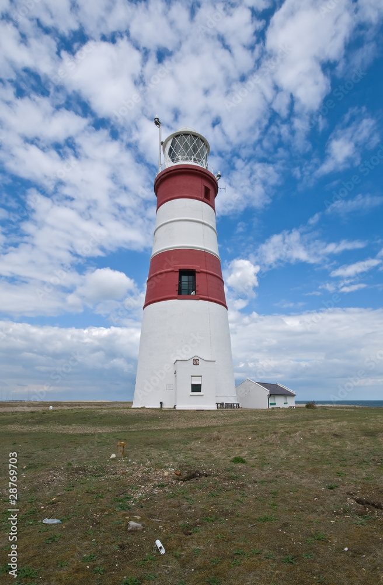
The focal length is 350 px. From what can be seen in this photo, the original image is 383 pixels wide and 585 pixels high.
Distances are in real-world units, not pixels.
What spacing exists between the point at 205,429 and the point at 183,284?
559 inches

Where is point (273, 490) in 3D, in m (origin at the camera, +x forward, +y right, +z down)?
(8.02, 1.90, 4.58)

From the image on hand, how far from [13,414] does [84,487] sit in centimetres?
1866

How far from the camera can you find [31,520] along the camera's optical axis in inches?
259

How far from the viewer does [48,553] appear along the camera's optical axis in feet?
17.7

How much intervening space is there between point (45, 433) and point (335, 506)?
13608 mm

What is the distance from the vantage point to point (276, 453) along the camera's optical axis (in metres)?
11.2

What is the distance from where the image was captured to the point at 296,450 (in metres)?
11.6

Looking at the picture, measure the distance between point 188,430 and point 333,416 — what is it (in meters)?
9.48

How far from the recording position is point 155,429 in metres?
16.7

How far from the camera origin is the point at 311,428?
14.5m

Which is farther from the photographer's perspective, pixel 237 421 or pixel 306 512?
pixel 237 421

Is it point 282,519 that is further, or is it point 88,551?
point 282,519

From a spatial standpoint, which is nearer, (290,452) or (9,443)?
(290,452)

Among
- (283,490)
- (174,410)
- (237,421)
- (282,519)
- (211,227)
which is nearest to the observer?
(282,519)

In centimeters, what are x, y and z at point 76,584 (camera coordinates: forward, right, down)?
(466, -155, 391)

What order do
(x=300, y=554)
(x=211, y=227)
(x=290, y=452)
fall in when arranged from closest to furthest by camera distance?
(x=300, y=554) < (x=290, y=452) < (x=211, y=227)

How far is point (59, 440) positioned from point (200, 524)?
974cm

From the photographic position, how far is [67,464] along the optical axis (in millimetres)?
10133

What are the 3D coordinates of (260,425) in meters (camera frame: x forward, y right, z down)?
(16.69, 3.33, 6.37)

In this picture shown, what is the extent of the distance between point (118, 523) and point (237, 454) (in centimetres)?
577

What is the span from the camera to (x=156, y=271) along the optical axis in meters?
28.9

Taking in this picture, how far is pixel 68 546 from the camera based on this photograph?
18.4ft
